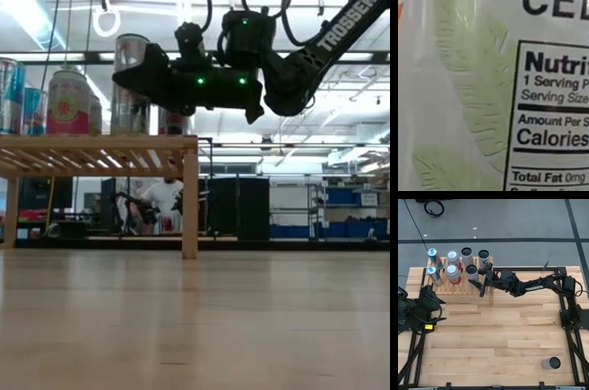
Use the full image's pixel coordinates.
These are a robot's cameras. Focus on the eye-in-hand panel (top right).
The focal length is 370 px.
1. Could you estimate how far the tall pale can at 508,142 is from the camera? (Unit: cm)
6.1
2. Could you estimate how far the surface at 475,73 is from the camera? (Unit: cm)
6.1
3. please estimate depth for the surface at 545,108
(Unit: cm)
6.2
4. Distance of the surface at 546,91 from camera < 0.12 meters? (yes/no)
yes
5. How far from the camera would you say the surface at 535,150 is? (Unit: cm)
6.2
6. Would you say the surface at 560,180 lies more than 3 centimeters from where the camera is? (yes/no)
yes
